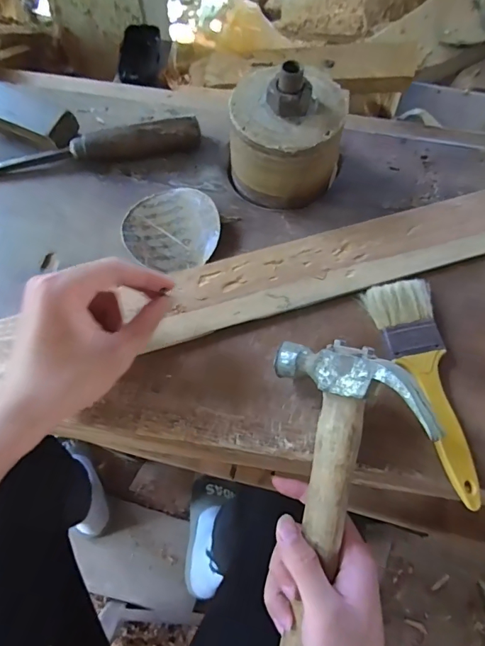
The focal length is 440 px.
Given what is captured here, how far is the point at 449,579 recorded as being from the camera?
93.6cm

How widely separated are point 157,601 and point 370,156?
35.33 inches

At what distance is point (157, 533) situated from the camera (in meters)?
0.955

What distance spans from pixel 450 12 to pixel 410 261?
4.495ft

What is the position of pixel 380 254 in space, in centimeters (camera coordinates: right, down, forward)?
(12.4, -6.1, 39.4)

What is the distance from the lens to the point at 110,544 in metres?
0.946

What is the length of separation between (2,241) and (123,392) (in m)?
0.194

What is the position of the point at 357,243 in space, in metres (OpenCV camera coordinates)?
(0.103, -0.072, 0.397)

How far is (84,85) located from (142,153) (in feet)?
0.491

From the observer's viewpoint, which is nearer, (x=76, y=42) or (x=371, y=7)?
(x=76, y=42)

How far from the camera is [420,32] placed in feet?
4.413

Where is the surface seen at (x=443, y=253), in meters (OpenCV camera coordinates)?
(0.181, -0.063, 0.396)

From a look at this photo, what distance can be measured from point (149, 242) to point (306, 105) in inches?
7.08

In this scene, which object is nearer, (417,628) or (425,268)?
(425,268)

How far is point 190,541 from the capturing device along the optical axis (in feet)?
2.985

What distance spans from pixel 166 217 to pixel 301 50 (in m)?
0.331

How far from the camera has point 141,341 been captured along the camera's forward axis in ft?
1.024

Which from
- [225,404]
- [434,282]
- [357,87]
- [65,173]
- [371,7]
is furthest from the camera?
[371,7]

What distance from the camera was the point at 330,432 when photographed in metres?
0.309

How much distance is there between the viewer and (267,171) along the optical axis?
0.382 meters

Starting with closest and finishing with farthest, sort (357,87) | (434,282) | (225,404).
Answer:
(225,404), (434,282), (357,87)

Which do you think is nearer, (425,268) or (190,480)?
(425,268)

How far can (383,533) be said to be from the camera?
0.962 metres
